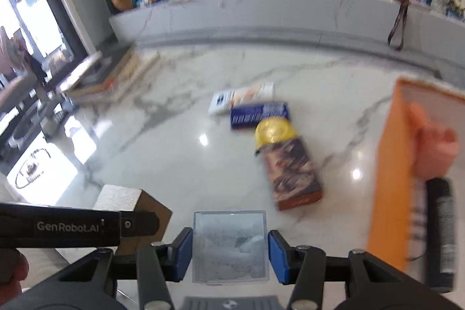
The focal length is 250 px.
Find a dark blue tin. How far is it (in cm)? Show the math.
Position in the image: (259, 114)
Edges: (229, 119), (289, 110)
Span in pixels = √((289 − 229)² + (119 − 110)²) = 61 px
True span ≈ 9.3 cm
Distance = focal length × true span / span in pixels = 250 × 9.3 / 61 = 38.1 cm
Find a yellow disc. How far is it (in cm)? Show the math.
Position in the image: (274, 131)
Edges: (255, 135), (292, 124)
Span in pixels = √((292 − 255)² + (135 − 124)²) = 39 px
True span ≈ 5.5 cm
Distance = focal length × true span / span in pixels = 250 × 5.5 / 39 = 35.3 cm
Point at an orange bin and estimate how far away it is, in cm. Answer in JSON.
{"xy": [400, 164], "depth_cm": 17.7}
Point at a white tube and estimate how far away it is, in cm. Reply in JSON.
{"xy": [243, 99], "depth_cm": 39.6}
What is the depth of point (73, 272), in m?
0.068
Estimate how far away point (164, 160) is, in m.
0.378
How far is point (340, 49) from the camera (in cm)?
126.2
